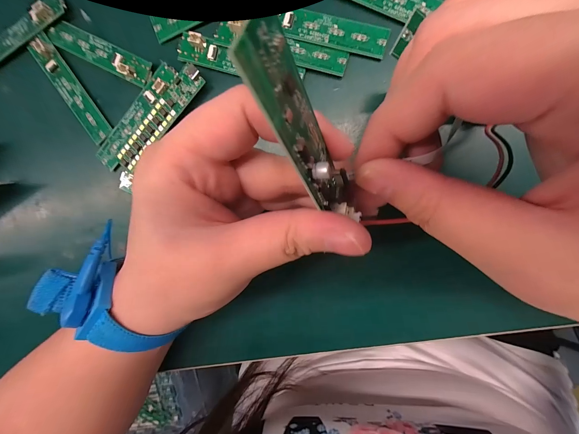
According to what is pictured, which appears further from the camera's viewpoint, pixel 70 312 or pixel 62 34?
pixel 62 34

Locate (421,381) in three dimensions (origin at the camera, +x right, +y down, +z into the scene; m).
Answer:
(0.112, 0.140, 0.212)

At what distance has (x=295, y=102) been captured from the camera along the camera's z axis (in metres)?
0.063

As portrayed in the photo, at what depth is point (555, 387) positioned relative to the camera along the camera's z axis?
0.268 meters

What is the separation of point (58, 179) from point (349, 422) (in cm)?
28.9

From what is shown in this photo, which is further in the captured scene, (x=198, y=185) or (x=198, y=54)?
(x=198, y=54)

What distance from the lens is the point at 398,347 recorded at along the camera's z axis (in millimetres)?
239

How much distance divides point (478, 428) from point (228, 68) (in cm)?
26.7

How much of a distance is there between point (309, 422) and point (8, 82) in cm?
33.6

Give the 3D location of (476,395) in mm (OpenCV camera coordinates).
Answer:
(153, 146, 204)

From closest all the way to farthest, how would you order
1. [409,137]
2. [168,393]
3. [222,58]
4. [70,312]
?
[409,137] < [70,312] < [222,58] < [168,393]

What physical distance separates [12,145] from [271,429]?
0.287 metres

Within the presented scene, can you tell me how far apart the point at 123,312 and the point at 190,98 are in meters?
0.130

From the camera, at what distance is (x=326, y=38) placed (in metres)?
0.151

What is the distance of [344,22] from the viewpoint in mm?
149

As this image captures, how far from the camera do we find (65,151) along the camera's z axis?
221 millimetres

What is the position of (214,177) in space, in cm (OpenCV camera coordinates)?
(-2.6, -1.4, 8.7)

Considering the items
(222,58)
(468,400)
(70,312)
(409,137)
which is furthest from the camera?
(468,400)

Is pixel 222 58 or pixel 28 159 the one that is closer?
pixel 222 58

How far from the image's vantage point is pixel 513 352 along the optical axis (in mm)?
275

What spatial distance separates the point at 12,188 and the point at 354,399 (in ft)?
1.026

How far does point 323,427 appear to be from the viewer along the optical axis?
15.0cm

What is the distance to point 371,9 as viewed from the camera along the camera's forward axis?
0.480 ft
